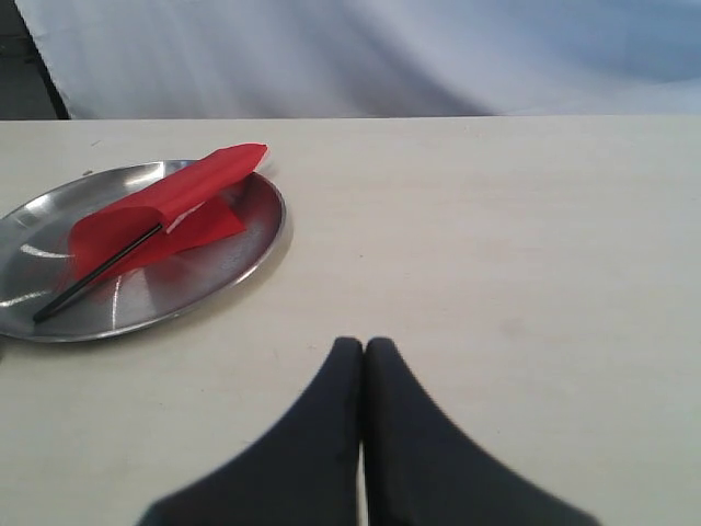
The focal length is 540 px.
camera depth of the tray at (254, 237) = 479 millimetres.
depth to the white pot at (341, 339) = White pot not visible.
